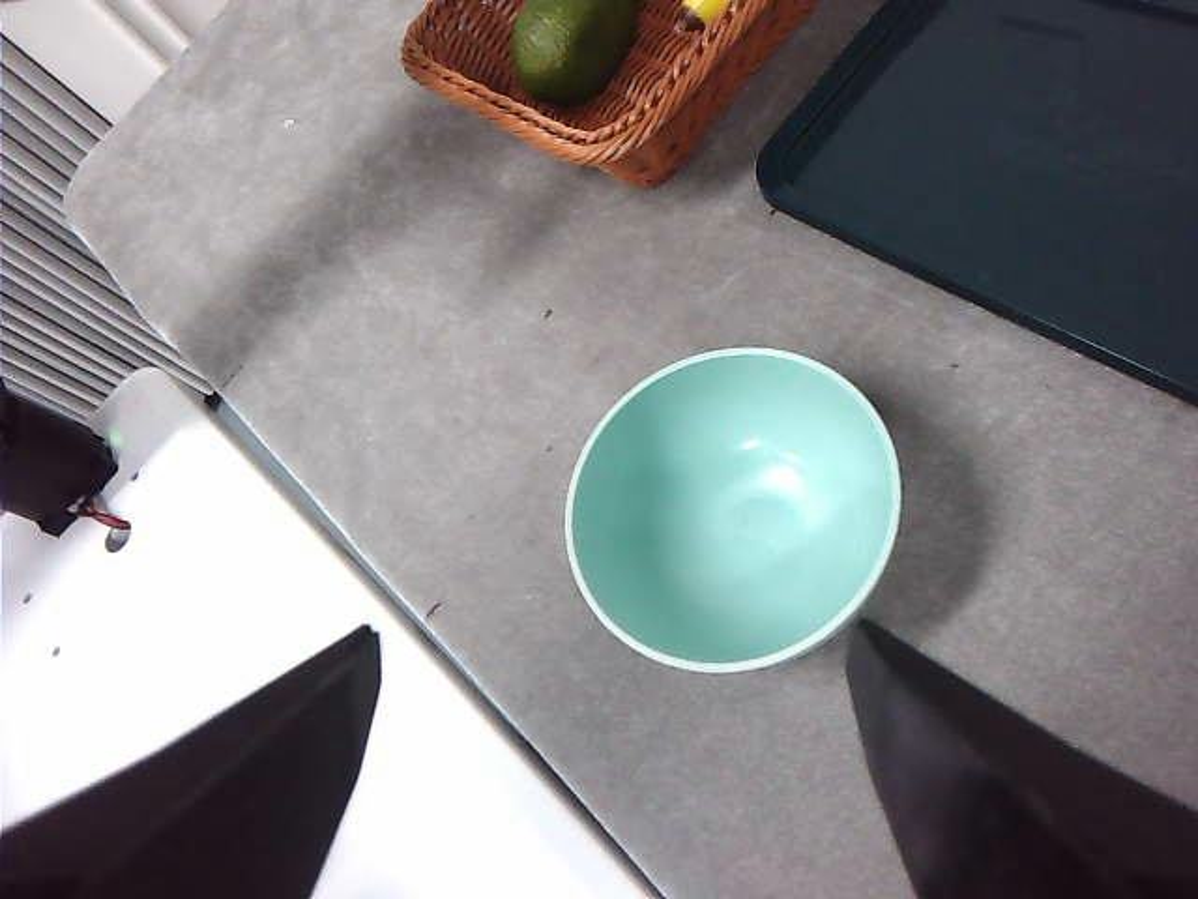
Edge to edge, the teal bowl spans 0.118 m.
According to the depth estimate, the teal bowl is 0.347 m from the camera.
